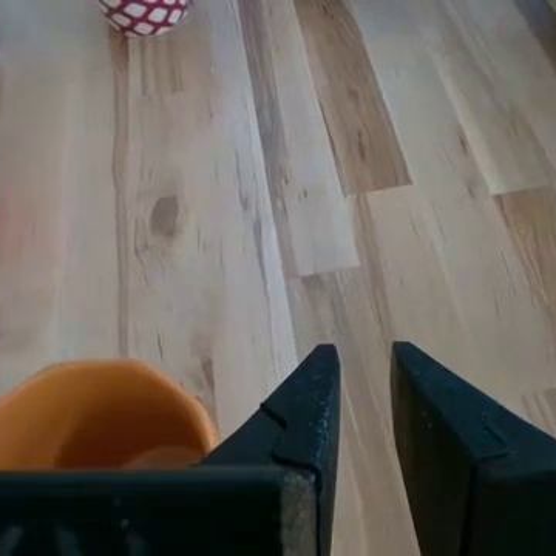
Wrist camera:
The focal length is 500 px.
**Suppose the picture were reflected as in a mirror. Where would the gripper sit relative to the round coffee mug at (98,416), left or right?
a. right
b. left**
b.

**Would the round coffee mug survive a crop that discards the right half of the image?
a. no
b. yes**
b.

